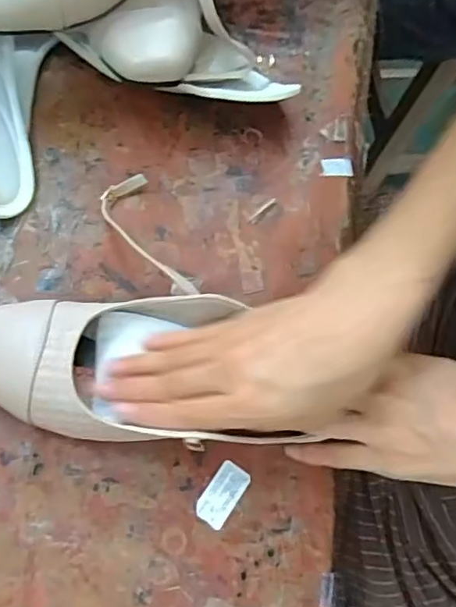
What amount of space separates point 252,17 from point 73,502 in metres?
0.44

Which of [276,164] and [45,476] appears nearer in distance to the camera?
[45,476]

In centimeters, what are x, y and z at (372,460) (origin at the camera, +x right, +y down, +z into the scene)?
(8.1, 9.1, 33.4)

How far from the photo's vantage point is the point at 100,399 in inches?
13.06

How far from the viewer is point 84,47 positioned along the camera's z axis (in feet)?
1.52

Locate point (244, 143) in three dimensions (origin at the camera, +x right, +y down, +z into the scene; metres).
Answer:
(0.011, -0.130, 0.461)

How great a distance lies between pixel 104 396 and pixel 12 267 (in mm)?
133

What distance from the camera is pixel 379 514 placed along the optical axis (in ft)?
1.39

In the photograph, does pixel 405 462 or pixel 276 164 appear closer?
pixel 405 462

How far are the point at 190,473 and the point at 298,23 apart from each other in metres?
0.41

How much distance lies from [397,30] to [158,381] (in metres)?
0.57

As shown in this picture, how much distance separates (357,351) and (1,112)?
31.4cm

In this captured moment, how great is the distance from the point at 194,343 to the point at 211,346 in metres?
0.01

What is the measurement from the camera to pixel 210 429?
12.44 inches

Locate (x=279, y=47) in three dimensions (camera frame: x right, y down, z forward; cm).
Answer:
(4.2, -22.4, 50.4)

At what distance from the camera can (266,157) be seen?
460mm

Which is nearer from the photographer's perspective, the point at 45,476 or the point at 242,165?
the point at 45,476

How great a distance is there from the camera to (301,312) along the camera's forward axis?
12.45 inches

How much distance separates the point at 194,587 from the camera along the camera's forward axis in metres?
0.33

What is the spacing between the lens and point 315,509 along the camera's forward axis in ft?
1.19

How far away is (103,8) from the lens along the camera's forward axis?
403mm
